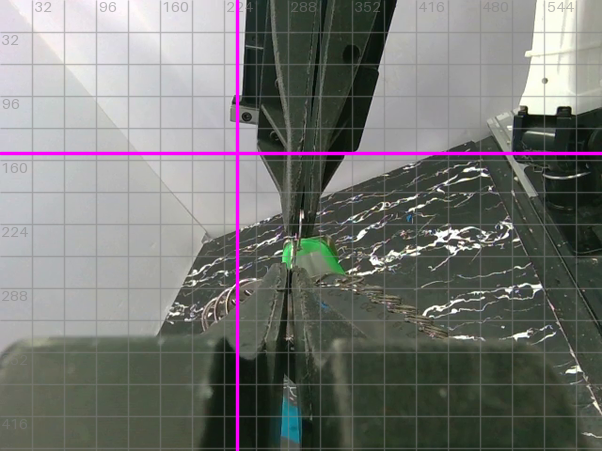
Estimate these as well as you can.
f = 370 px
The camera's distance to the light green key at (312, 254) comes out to 15.4 centimeters.
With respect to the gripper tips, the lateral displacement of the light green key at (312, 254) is 1.0 centimeters to the right.
